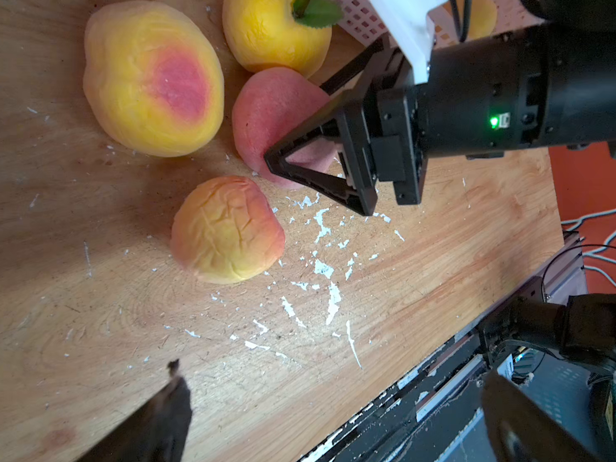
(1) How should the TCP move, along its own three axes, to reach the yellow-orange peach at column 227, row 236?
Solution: 2.3 inches to the left / 0.4 inches up / 3.4 inches forward
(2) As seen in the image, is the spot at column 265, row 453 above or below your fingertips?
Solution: below
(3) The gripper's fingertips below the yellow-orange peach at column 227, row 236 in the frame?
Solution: yes
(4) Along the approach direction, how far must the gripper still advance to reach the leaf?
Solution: 6.8 inches
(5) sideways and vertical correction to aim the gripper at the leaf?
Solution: 0.1 inches to the left / 5.0 inches up
